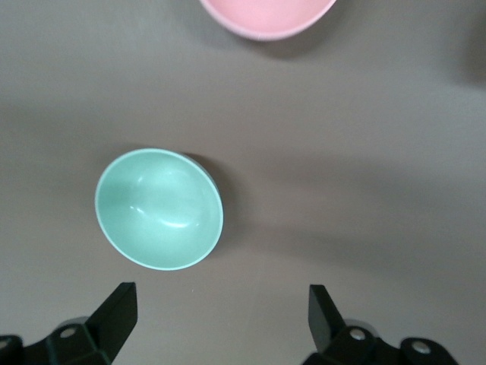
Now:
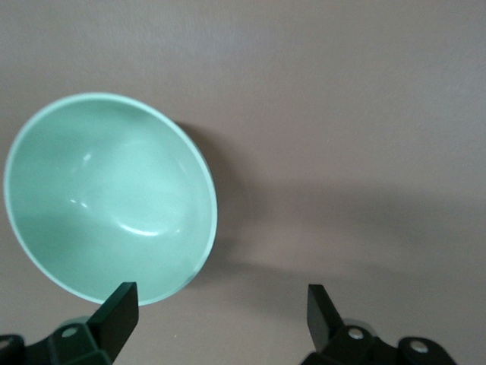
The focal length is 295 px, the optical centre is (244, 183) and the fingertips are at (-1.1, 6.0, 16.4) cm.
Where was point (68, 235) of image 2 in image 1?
[128, 227]
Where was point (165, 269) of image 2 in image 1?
[189, 248]
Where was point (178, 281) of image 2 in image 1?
[198, 256]
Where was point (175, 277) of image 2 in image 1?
[195, 254]
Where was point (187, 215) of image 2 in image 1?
[202, 214]
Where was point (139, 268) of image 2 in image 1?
[171, 247]
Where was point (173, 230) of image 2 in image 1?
[193, 224]
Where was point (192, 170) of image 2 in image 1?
[205, 186]
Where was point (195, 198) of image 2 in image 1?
[208, 203]
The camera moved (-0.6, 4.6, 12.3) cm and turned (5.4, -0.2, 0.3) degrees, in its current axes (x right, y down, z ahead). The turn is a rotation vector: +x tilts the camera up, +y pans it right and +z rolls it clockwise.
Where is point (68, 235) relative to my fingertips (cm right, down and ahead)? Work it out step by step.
Same point in image 1: (128, 227)
Lens distortion: small
Without the rotation = (128, 227) rotated by (-5.4, 0.2, -0.3) degrees = (127, 256)
Shift in x = 127 - 68 = 59 px
Pixels from centre = 127 - 244 = -117 px
Depth = (focal length * move right - pixels from centre * move ahead) / shift = (295 * (-0.6) - (-117) * 12.3) / 59 = (-177 - (-1439.1)) / 59 = 1262.1 / 59 = 21.4 cm
Right of the camera = (x - centre x) * depth / focal length = (68 - 244) * 21.4 / 295 = -12.8 cm
Down from the camera = (y - centre y) * depth / focal length = (235 - 183) * 21.4 / 295 = 3.8 cm
From the fingertips = (right, down, depth) - fingertips = (-12.8, 3.8, 21.4) - (-1.1, 6.0, 16.4) = (-11.7, -2.2, 5.0) cm
Would the fingertips close on that exact spot? no
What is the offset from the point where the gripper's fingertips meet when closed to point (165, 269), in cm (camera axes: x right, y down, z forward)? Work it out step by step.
Same point in image 1: (189, 248)
Lens distortion: small
Without the rotation = (189, 248) rotated by (-5.4, 0.2, -0.3) degrees = (189, 278)
Shift in x = 189 - 165 = 24 px
Pixels from centre = 189 - 244 = -55 px
Depth = (focal length * move right - pixels from centre * move ahead) / shift = (295 * (-0.6) - (-55) * 12.3) / 24 = (-177 - (-676.5)) / 24 = 499.5 / 24 = 20.8 cm
Right of the camera = (x - centre x) * depth / focal length = (165 - 244) * 20.8 / 295 = -5.6 cm
Down from the camera = (y - centre y) * depth / focal length = (269 - 183) * 20.8 / 295 = 6.1 cm
From the fingertips = (right, down, depth) - fingertips = (-5.6, 6.1, 20.8) - (-1.1, 6.0, 16.4) = (-4.5, 0.1, 4.4) cm
Would the fingertips close on that exact spot? no
